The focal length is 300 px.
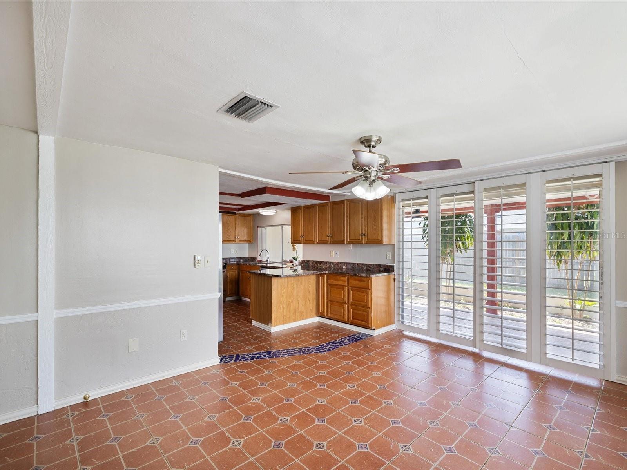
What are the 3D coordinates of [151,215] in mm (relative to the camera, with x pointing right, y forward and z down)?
(-1686, 3143, -205)

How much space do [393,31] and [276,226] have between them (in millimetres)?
6346

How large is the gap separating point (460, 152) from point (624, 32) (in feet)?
5.68

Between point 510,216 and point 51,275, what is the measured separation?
15.7 feet

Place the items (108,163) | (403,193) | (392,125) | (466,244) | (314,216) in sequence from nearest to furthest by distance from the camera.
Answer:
(392,125) → (108,163) → (466,244) → (403,193) → (314,216)

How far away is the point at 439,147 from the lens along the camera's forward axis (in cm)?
295

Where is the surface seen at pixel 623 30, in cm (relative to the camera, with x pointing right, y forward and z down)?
(139, 136, -92)

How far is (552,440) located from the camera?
2.22 m

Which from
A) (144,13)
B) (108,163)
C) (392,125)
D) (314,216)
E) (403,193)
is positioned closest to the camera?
(144,13)

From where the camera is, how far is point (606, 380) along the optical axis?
124 inches

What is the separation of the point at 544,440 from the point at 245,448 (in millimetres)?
2168

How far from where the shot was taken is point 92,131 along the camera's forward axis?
8.32 ft

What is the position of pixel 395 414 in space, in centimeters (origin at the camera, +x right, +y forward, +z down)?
(69, 254, 150)

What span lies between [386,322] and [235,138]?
3699mm

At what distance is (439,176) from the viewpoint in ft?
13.2

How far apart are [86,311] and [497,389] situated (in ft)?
13.0

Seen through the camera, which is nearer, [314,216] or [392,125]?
[392,125]

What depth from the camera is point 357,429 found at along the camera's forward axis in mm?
2326

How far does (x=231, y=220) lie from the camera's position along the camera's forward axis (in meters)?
7.70

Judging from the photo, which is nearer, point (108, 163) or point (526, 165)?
point (108, 163)

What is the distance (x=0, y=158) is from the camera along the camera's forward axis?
2.38 m

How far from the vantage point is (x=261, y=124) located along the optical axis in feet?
7.80

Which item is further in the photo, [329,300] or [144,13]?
[329,300]
